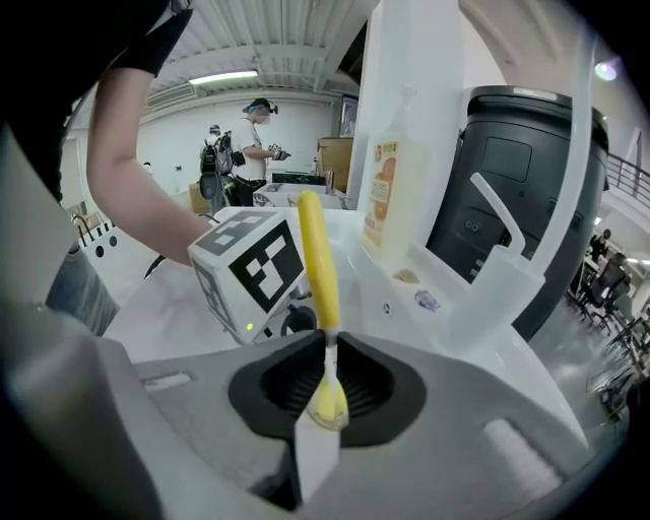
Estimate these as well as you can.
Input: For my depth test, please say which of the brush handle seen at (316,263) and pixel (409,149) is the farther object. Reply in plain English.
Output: Between the brush handle seen at (316,263) and pixel (409,149), the one lying at greater depth is pixel (409,149).
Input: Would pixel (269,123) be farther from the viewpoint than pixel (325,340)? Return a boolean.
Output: true
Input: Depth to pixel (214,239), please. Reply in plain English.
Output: Looking through the camera, pixel (214,239) is about 3.8 in away.
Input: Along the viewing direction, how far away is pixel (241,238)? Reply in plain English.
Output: The range from the camera to pixel (241,238) is 3.4 in.
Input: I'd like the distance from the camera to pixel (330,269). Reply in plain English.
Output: The z-distance from the camera to pixel (330,269) is 4.0 in.
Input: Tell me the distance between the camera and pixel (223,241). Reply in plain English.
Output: By my estimate, pixel (223,241) is 3.5 in from the camera.
